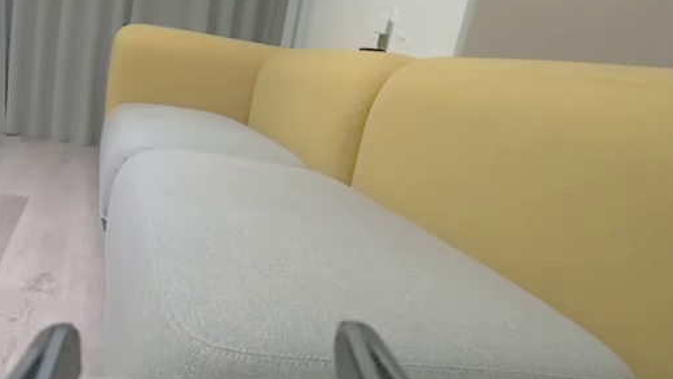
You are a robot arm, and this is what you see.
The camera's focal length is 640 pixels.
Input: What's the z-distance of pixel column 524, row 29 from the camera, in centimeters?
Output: 177.8 cm
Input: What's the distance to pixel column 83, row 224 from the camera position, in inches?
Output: 78.5 in
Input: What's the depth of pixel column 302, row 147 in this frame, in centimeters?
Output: 211.2 cm
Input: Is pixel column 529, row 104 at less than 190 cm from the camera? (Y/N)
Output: Y
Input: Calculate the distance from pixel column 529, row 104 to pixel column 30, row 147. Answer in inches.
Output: 104.0 in
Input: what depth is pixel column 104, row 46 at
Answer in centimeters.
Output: 345.7 cm
